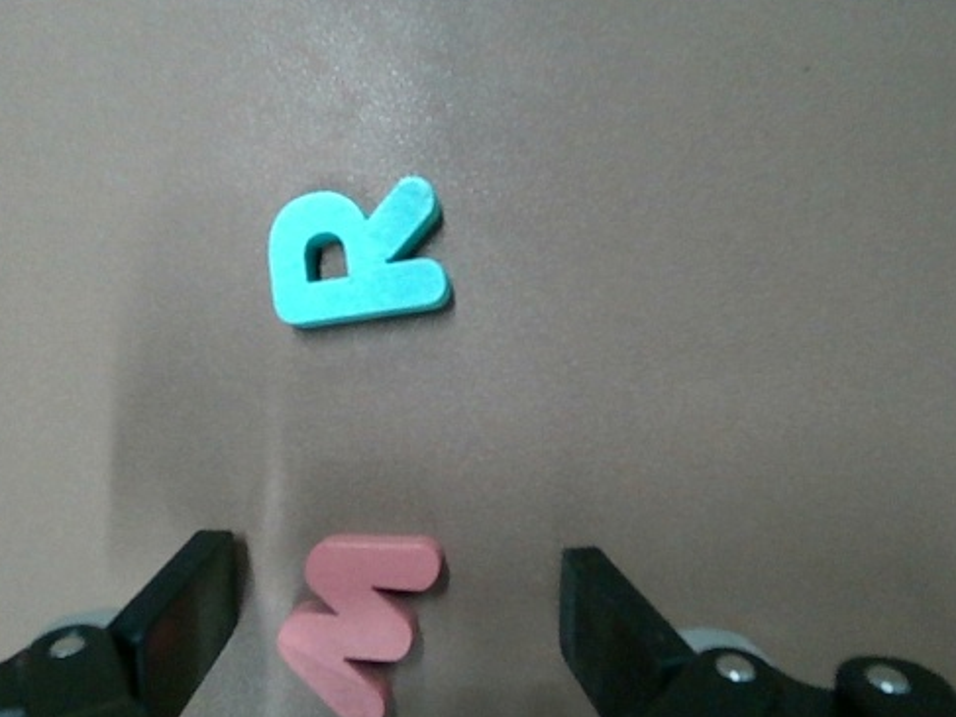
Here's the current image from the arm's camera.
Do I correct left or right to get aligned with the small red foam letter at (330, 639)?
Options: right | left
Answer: left
